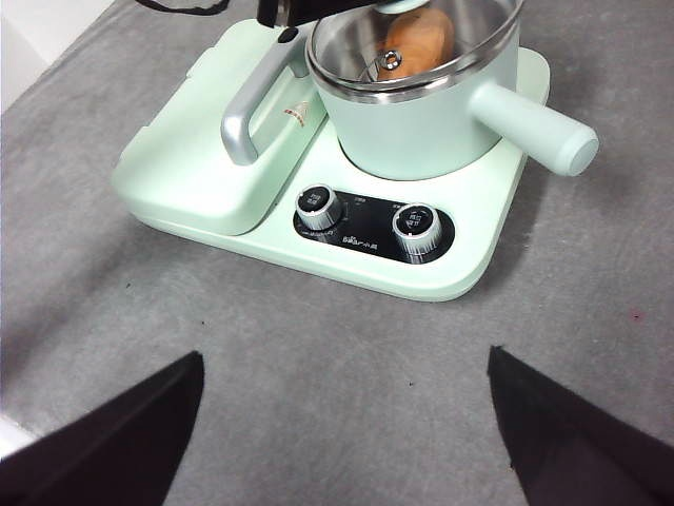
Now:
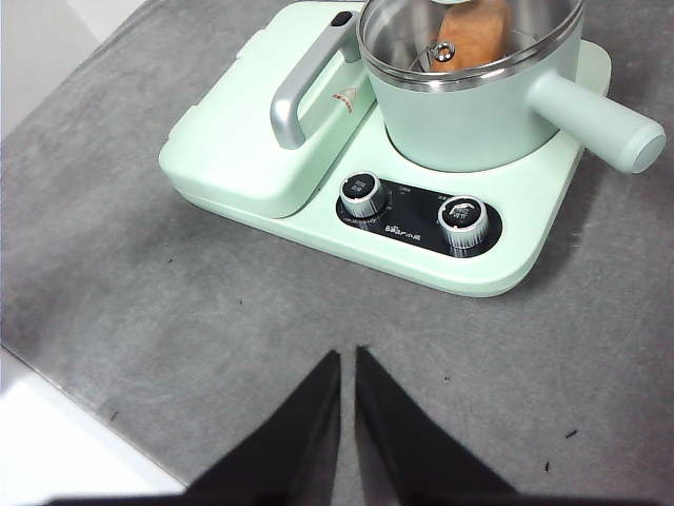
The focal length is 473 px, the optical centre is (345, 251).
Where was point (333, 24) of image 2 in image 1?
[280, 41]
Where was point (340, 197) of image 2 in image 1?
[297, 211]
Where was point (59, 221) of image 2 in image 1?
[10, 251]
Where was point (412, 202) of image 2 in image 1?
[367, 212]
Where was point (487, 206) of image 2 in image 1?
[439, 212]
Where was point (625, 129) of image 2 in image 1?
[560, 132]
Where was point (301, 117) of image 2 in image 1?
[253, 133]
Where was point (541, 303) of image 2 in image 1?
[498, 303]
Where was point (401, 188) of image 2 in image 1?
[356, 198]
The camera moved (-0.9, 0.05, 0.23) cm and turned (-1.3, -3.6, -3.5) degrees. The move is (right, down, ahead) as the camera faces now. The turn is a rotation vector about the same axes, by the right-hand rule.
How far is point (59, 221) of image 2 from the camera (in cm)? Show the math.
Same point in image 1: (10, 251)
Lens distortion: small
With the camera's turn undone = (10, 251) rotated by (1.3, 3.6, 3.5) degrees = (53, 222)
Disparity in x = 53 − 59 = -6 px, too small to triangulate
Estimated depth ≈ 59.6 cm
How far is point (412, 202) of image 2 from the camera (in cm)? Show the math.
Same point in image 1: (367, 212)
Lens distortion: small
With the camera's turn undone = (367, 212) rotated by (1.3, 3.6, 3.5) degrees = (400, 203)
Disparity in x = 400 − 412 = -12 px
Pixels from centre = 400 − 345 = 55 px
Depth = (focal length × move right − pixels from centre × move ahead) / disparity = (473 × (-0.9) − 55 × 0.23) / (-12) = (-425.7 − 12.65) / (-12) = -438.35 / (-12) = 36.5 cm
